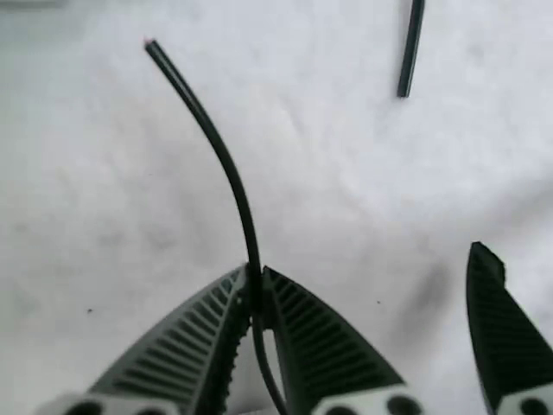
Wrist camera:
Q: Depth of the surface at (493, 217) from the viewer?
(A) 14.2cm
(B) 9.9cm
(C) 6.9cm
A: (A)
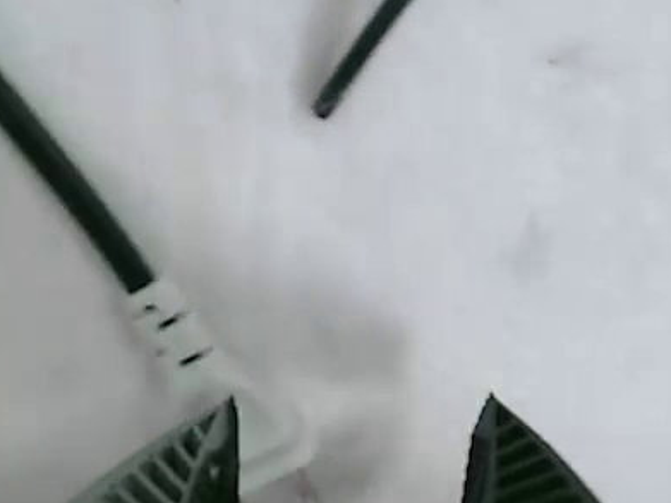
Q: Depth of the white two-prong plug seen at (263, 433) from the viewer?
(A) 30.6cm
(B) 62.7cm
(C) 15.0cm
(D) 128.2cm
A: (C)
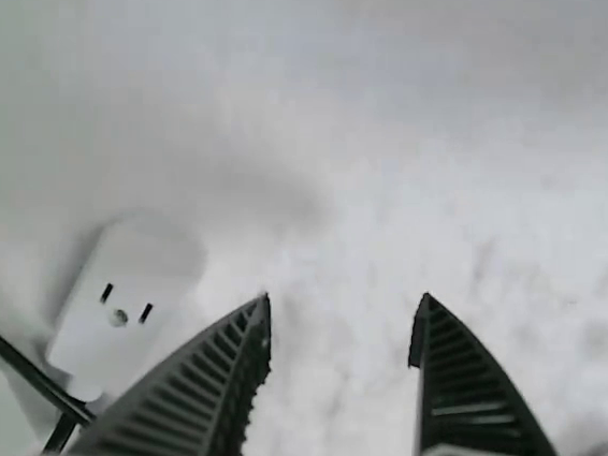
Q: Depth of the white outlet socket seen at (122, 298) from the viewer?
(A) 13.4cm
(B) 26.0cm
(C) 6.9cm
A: (A)
